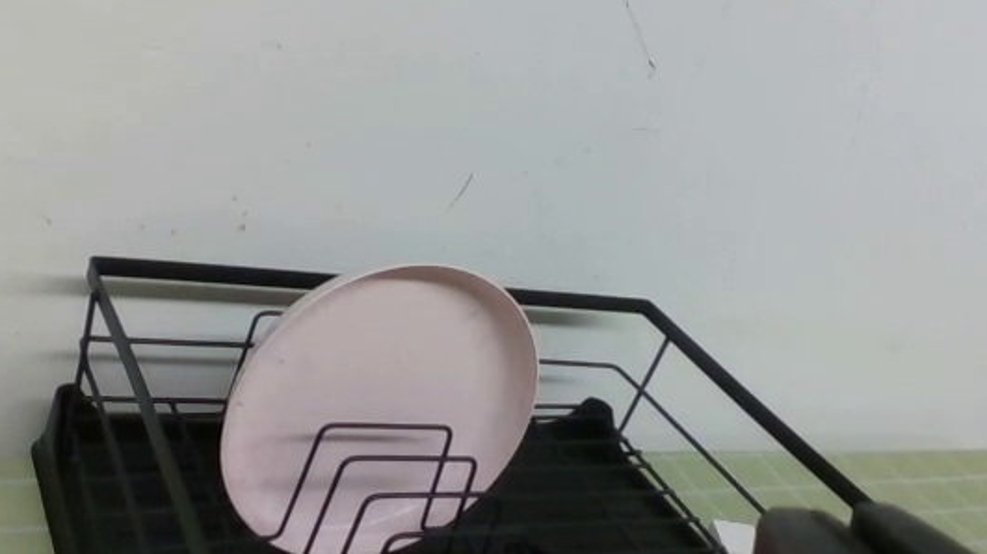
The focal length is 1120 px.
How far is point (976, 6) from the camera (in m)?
0.837
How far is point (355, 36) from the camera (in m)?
0.661
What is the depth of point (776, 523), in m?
0.107
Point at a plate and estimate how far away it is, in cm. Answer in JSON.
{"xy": [419, 354], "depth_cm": 62.5}
